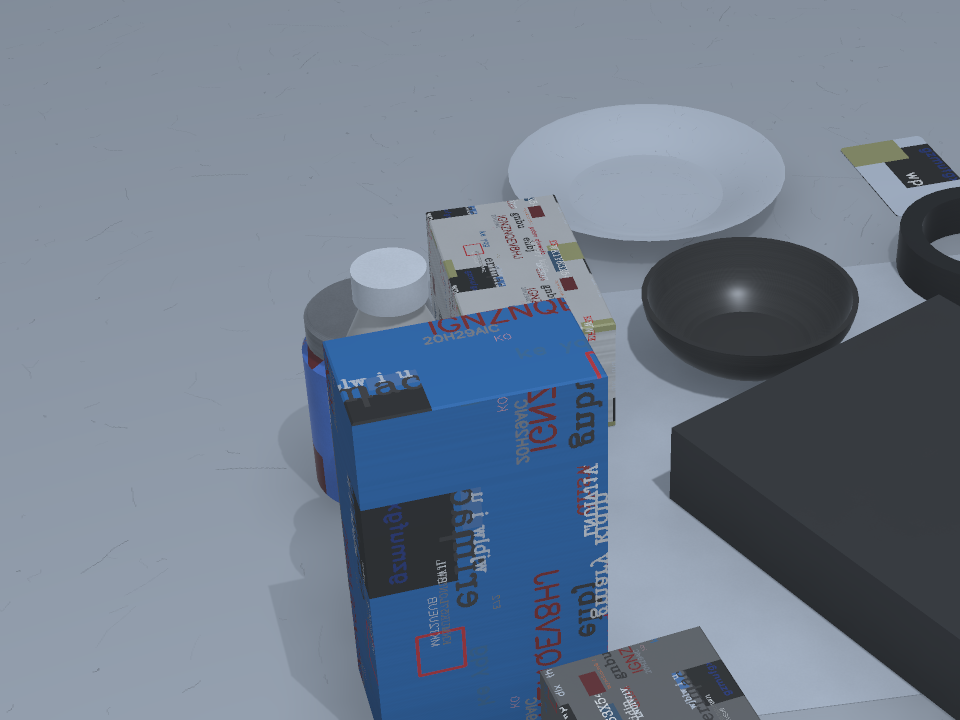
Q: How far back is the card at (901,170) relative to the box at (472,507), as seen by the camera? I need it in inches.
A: 17.0 inches
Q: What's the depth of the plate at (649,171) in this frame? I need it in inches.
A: 43.6 inches
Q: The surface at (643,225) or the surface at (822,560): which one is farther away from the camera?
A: The surface at (643,225)
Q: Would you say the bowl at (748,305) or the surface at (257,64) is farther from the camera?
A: The surface at (257,64)
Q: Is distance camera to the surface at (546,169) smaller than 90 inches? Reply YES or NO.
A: YES
